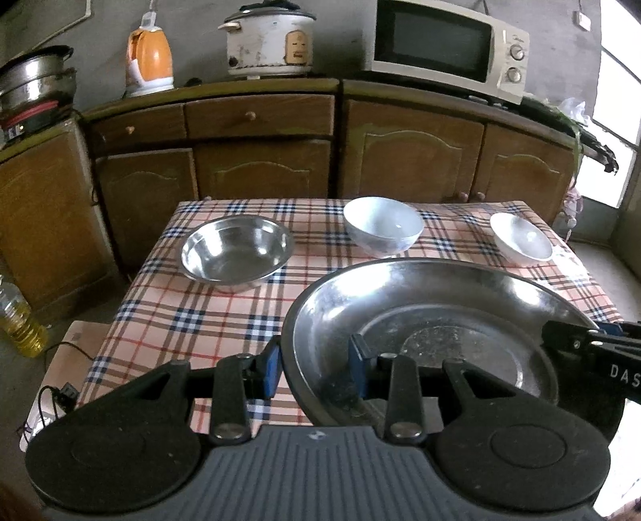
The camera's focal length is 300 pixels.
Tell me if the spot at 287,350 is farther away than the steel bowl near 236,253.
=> nope
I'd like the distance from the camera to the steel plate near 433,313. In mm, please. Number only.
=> 200
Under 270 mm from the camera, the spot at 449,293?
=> yep
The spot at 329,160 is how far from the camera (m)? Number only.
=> 0.726
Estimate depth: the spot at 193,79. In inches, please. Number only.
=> 28.8
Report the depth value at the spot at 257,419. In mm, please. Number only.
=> 270
